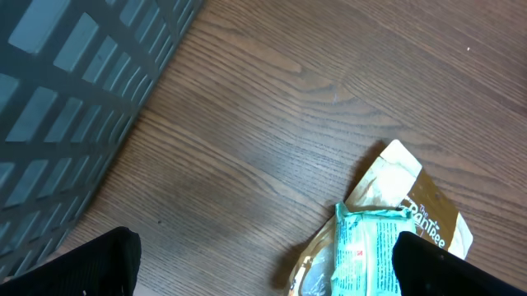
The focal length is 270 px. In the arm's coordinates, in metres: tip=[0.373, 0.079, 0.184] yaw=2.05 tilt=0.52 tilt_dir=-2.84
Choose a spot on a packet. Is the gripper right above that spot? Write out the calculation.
Packet: at (396, 185)
Spot straight below the gripper: (245, 189)
Offset right in the image ≈ 0.150 m
Offset up in the image ≈ 0.008 m
Image right, in the arm's axes = (cos(yaw), sin(yaw)) = (cos(2.05), sin(2.05)) = (-0.461, 0.887)
Image up, in the arm's axes = (-sin(yaw), cos(yaw)) = (-0.887, -0.461)
Move = offset right × image right + offset up × image up = 0.150 × (-0.461, 0.887) + 0.008 × (-0.887, -0.461) = (-0.076, 0.129) m
Target = tip + move = (0.373, 0.079) + (-0.076, 0.129) = (0.297, 0.208) m
Length of the move = √((-0.076)² + 0.129²) = 0.150 m
Lined up (within 0.02 m)? 0.150 ≥ 0.02, so no
